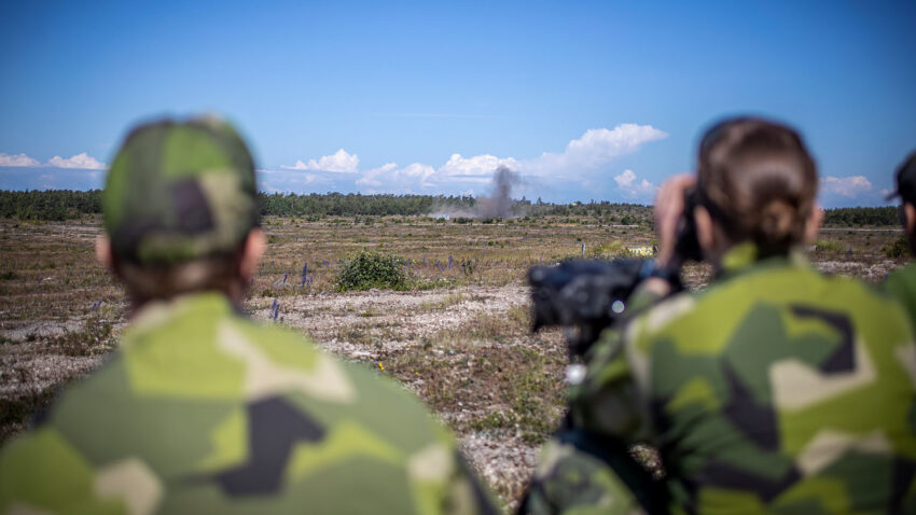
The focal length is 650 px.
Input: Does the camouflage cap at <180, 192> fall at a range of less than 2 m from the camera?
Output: Yep.
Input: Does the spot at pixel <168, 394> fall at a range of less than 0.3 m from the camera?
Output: Nope.
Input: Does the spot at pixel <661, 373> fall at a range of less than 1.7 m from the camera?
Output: Yep.
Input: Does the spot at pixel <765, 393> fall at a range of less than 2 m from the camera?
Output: Yep.
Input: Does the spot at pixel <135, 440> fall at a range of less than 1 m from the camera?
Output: Yep.
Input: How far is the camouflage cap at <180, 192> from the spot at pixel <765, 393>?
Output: 754 mm.
